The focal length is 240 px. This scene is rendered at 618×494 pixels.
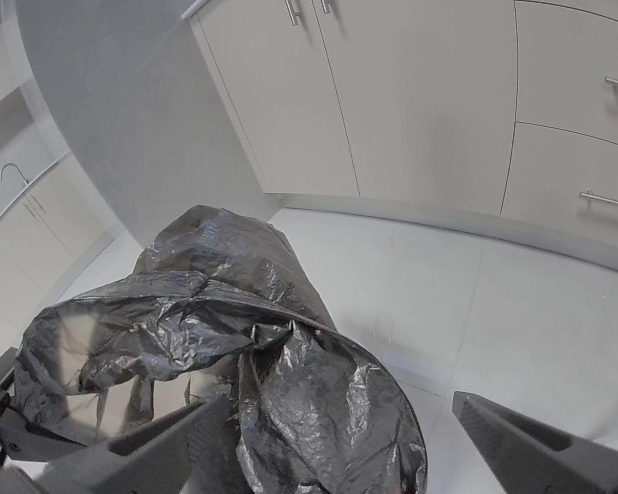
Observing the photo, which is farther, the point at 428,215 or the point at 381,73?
the point at 428,215

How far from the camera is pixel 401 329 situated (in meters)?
0.46

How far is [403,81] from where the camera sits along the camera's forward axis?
1.361 ft

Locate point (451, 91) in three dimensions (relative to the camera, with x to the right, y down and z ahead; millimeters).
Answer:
(260, -308, 371)

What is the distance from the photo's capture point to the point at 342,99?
1.698ft

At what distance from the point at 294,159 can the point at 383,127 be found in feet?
1.01

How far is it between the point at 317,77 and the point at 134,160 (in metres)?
0.51

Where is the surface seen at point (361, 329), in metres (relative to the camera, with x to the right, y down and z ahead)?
(0.112, 0.178, 0.487)

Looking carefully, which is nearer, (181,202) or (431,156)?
(431,156)

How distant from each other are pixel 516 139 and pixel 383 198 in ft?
1.19

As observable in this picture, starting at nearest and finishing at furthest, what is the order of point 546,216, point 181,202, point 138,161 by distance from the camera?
point 546,216
point 138,161
point 181,202

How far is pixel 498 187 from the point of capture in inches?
16.68

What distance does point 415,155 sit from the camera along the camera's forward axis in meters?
0.51

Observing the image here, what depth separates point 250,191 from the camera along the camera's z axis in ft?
2.93

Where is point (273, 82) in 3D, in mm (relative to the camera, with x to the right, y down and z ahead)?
(-103, -442, 585)

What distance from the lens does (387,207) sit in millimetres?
724

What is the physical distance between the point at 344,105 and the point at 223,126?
43.4cm

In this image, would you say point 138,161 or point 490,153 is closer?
point 490,153

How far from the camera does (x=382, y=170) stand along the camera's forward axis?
1.920ft

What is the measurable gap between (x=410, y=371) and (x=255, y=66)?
32.43 inches

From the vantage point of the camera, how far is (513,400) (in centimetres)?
26.7

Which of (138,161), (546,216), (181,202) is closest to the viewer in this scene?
(546,216)

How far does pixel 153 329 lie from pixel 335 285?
1.771 feet
